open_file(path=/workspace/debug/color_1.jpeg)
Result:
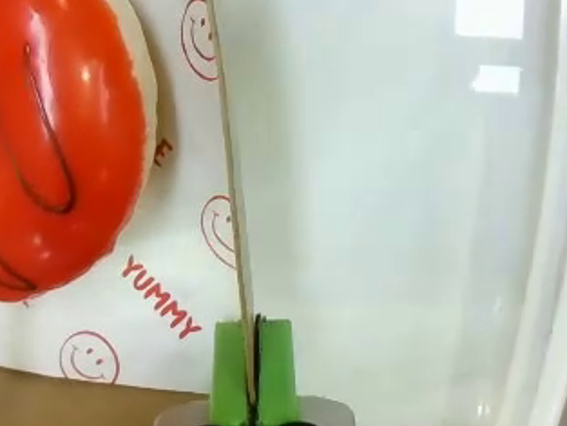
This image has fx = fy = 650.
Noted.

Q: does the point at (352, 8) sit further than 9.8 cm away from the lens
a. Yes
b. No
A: a
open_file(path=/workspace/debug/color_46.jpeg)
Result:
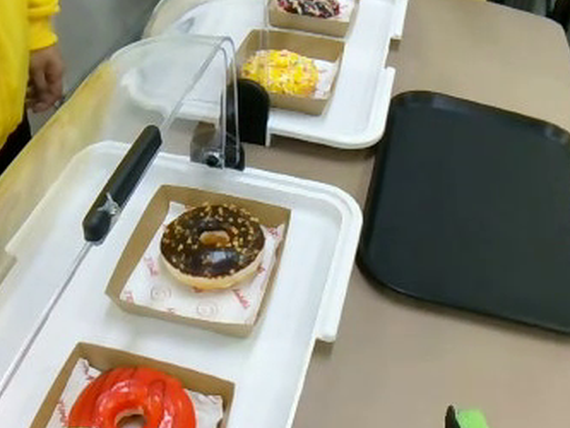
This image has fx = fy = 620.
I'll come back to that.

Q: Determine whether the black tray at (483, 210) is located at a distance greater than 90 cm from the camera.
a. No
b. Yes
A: a
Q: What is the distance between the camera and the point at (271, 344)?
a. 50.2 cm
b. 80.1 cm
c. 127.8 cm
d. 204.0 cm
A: a
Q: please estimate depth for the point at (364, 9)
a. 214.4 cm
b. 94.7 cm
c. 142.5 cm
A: b
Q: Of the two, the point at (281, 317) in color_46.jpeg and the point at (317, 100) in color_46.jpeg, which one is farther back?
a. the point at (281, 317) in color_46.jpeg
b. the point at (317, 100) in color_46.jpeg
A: b
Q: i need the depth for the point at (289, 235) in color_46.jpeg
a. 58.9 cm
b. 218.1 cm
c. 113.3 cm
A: a
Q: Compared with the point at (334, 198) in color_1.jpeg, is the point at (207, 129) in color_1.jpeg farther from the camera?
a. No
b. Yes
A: a
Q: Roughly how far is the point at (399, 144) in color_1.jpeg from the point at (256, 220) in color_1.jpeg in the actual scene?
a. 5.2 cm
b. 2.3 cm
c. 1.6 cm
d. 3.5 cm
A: a
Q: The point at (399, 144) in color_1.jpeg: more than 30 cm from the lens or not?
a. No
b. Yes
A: a
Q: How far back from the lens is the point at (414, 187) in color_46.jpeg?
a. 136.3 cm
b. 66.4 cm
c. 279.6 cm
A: b
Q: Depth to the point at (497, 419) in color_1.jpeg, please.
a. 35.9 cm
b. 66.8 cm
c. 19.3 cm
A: c
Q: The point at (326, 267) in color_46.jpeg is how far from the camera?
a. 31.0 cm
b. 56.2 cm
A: b
